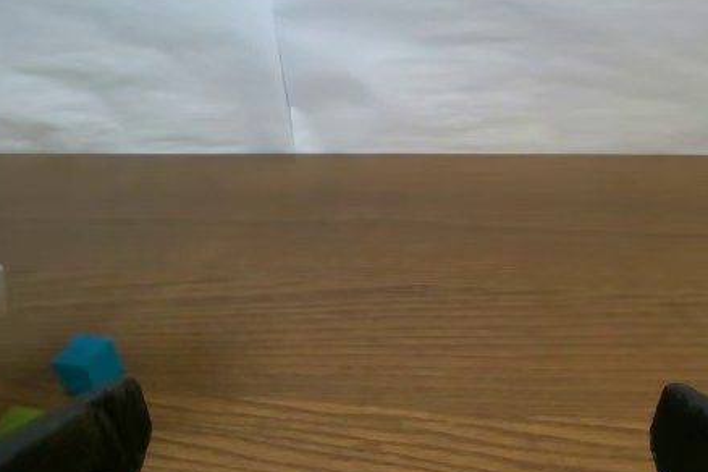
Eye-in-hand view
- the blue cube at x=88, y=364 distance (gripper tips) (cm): 30.6
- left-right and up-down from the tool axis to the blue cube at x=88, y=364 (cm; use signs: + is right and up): (-19.8, -14.8)
